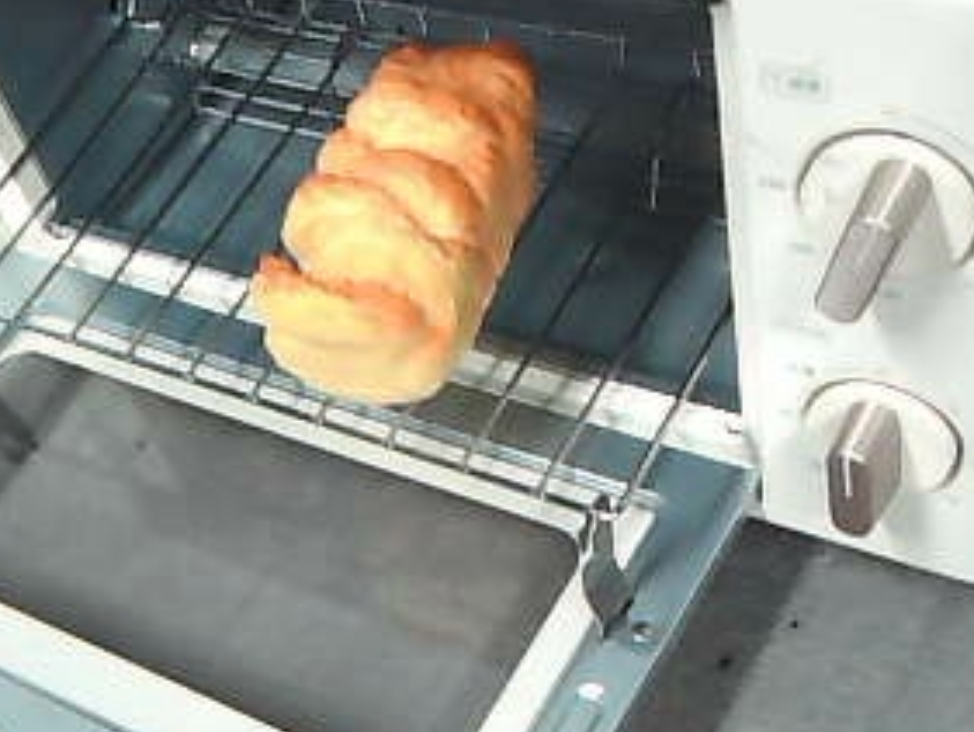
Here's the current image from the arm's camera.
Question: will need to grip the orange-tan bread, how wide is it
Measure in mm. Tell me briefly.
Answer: Maybe 56 mm.

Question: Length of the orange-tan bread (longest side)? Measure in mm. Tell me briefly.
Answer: around 106 mm

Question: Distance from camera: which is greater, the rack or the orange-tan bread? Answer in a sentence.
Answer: The rack is further away.

